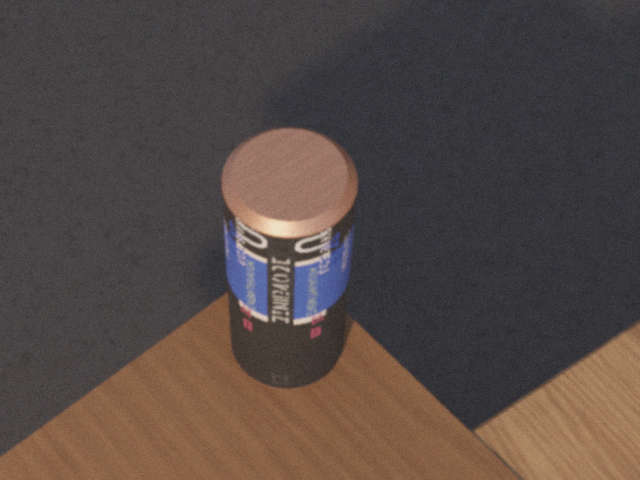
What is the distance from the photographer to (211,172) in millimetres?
1559

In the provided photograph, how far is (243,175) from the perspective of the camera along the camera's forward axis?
48.9 centimetres

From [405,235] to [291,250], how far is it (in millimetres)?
1035

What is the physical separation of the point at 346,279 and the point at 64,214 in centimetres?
103.3

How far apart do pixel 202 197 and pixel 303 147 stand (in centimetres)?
104.9

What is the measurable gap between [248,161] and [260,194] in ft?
0.054

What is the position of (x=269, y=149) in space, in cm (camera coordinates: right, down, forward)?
(-2.0, -3.5, 49.7)

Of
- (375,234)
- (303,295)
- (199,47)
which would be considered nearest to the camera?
(303,295)

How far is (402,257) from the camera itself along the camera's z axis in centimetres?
149.8

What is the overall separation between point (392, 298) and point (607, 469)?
895 millimetres

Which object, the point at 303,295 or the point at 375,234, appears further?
the point at 375,234

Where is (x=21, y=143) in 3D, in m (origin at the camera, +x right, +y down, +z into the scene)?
(-0.371, -0.120, 1.575)

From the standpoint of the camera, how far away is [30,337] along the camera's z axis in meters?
1.423

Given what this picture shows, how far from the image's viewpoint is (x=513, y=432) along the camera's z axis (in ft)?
1.908

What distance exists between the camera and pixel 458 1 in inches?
68.24

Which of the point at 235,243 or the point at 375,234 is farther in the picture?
the point at 375,234

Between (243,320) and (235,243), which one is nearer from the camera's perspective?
(235,243)

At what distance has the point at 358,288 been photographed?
1.472 m

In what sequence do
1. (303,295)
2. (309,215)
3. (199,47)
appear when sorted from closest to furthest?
(309,215) < (303,295) < (199,47)

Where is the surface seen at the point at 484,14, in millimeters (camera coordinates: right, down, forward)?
(223, -306, 1721)

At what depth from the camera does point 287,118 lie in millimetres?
1610

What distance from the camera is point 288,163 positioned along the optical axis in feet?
1.619

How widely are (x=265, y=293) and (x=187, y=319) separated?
937 millimetres
